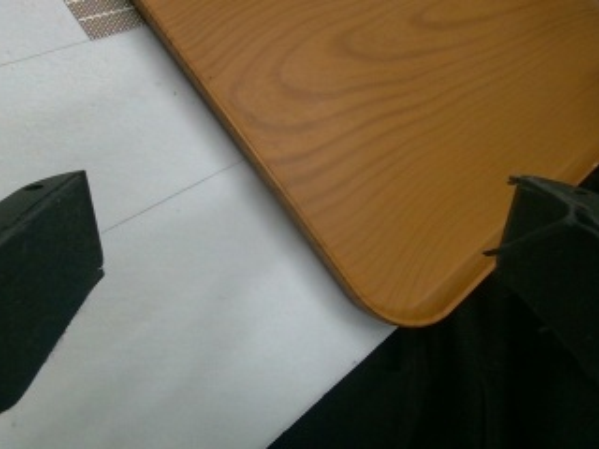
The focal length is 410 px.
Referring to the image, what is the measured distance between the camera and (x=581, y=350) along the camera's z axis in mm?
73

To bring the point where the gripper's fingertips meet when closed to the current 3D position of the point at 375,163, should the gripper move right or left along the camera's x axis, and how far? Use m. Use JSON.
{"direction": "right", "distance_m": 0.043}

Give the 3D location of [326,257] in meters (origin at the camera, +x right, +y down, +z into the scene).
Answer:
(0.012, 0.015, 0.184)

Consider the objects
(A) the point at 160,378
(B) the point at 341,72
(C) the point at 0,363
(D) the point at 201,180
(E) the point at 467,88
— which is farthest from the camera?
(E) the point at 467,88

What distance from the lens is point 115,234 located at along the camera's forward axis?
0.161m

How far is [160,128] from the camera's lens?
0.613 feet

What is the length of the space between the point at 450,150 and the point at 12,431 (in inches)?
9.53

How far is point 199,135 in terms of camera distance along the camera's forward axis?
193mm

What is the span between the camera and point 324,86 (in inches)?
8.96

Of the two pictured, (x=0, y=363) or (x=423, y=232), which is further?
(x=423, y=232)

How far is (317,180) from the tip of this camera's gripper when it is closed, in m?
0.098

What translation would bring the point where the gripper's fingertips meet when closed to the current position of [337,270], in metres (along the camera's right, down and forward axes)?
(0.019, 0.025, 0.074)

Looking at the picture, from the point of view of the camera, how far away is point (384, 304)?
0.190m

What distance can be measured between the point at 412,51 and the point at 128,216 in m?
0.204

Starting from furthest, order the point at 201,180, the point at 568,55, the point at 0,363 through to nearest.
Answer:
the point at 568,55 → the point at 201,180 → the point at 0,363

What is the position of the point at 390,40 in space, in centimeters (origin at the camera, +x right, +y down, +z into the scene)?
(5.7, -11.6, 26.0)

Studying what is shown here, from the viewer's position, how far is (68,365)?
0.138 m

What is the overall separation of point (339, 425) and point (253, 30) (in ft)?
0.698

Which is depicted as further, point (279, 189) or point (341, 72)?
point (341, 72)

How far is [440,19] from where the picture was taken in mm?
286

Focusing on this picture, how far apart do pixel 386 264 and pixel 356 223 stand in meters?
0.024

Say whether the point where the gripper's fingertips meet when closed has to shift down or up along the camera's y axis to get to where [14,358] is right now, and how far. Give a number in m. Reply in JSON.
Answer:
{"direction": "down", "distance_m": 0.026}

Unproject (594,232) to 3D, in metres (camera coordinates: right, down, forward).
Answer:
(0.048, 0.001, 0.069)

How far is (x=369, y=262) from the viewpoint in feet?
0.643

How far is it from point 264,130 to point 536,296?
0.151 metres

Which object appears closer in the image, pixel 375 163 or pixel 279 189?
pixel 279 189

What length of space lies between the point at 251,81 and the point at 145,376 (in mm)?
150
